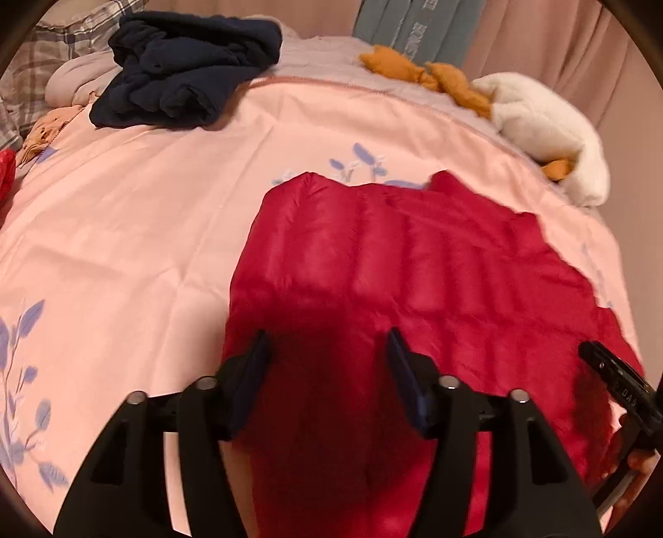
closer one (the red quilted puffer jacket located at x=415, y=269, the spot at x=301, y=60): The red quilted puffer jacket located at x=415, y=269
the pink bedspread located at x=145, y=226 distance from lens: 6.8 inches
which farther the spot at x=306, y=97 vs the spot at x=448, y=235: The spot at x=306, y=97
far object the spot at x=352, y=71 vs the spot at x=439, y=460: The spot at x=352, y=71
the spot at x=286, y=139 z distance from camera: 11.3 inches
